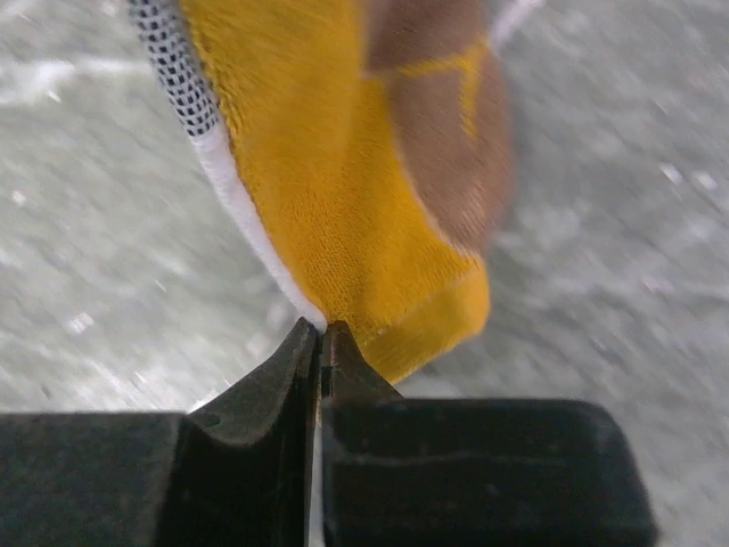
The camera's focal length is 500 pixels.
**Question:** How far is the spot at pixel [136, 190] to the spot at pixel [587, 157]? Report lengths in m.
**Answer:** 0.145 m

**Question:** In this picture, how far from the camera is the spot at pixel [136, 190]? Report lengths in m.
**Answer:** 0.157 m

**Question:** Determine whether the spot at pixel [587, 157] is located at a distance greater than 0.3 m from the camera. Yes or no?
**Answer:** No

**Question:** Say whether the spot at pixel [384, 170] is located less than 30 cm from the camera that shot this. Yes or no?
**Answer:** Yes

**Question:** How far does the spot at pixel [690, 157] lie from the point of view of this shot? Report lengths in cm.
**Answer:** 15.9 cm

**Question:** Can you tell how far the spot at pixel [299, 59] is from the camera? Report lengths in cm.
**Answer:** 13.5 cm

